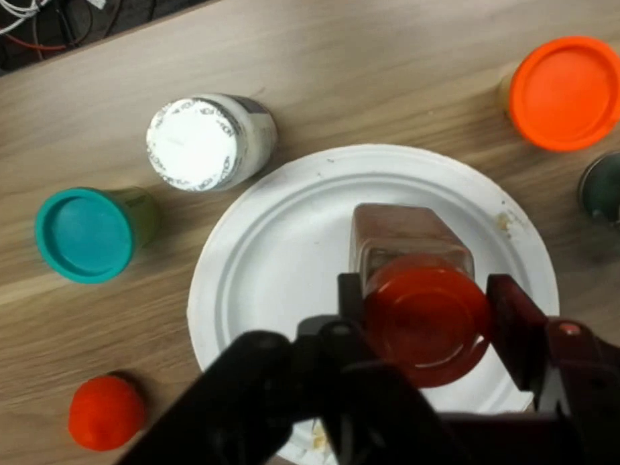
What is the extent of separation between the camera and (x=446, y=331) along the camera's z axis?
0.15 meters

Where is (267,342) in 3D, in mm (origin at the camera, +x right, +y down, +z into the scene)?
(-10, 26, 117)

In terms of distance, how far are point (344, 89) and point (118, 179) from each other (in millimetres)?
147

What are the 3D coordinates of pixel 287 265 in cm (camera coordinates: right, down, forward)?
(-1.3, 2.1, 30.6)

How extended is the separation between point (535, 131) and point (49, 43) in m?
1.47

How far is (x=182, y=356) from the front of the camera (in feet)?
1.09

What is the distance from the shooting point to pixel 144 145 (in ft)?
0.98

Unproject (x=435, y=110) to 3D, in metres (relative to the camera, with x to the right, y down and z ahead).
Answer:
(0.071, -0.070, 0.276)

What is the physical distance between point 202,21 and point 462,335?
0.735 ft

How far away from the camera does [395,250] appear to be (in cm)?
18.1

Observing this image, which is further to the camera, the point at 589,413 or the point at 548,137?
the point at 548,137

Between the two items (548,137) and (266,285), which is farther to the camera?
(266,285)

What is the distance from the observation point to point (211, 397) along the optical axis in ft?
0.33

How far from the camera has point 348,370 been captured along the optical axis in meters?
0.10

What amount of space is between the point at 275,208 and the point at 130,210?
3.01 inches

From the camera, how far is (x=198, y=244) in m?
0.31

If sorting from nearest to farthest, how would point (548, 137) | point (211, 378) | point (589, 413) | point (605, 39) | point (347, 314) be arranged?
point (589, 413), point (211, 378), point (347, 314), point (548, 137), point (605, 39)

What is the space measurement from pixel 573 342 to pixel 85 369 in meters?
0.32

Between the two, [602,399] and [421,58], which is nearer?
[602,399]

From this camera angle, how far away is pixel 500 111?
10.72 inches

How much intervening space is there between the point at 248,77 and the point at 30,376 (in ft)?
0.83

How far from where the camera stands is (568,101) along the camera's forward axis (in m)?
0.22

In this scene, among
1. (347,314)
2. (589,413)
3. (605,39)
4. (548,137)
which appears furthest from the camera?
(605,39)
